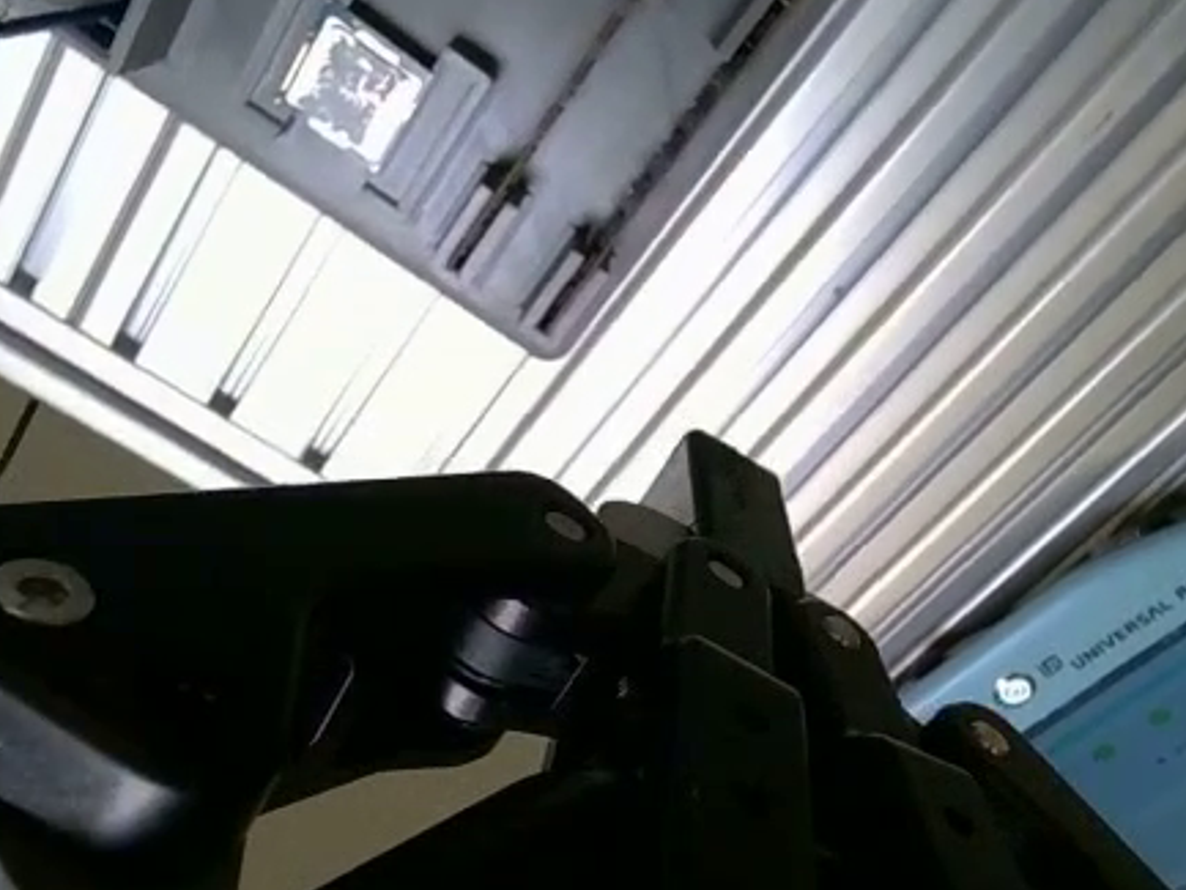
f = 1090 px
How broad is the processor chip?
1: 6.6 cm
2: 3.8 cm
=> 2: 3.8 cm
